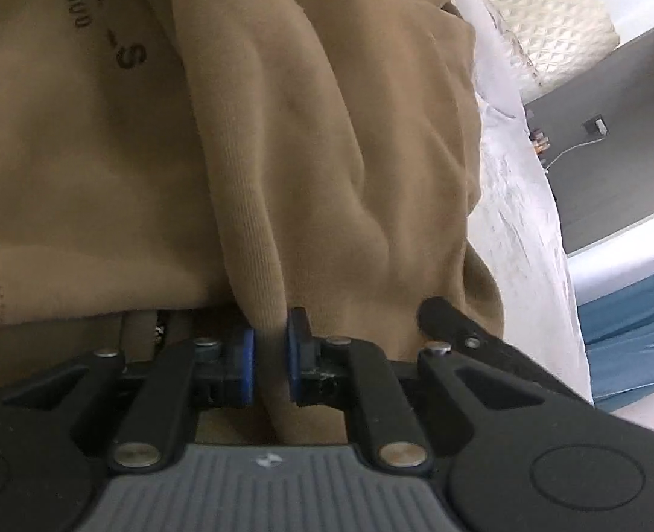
What's the range from the camera to the spot at pixel <277, 311> in cm?

about 12.3 cm

What's the length of the vector from the spot at pixel <617, 54> to the spot at pixel <612, 206> in cm?

about 57.9 cm

Work out how far the spot at pixel <617, 54> is from the camera's viewpoint. Measure in cm.

about 125.1 cm

I need to know which of the spot at pixel <546, 134> and the spot at pixel <513, 279> is farther from the camera.

the spot at pixel <546, 134>

i need the depth for the spot at pixel <542, 334>
Measure in cm.

about 70.7 cm

Between the spot at pixel <612, 206> and the spot at pixel <558, 275>, what's closest to the camera?

the spot at pixel <558, 275>

Any idea how far the spot at pixel <546, 134> is from the spot at pixel <558, 275> in cm?

about 92.7 cm

